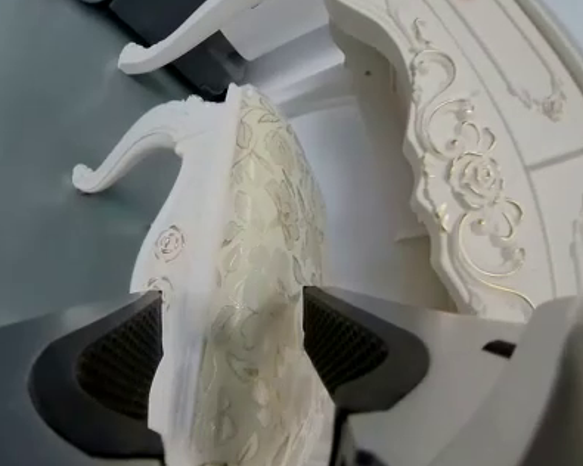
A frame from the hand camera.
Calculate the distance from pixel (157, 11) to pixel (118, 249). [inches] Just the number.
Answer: 24.5
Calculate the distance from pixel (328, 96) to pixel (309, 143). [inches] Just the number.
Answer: 6.0
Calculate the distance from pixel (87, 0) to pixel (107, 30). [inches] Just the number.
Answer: 3.9
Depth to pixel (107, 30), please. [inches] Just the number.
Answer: 11.7
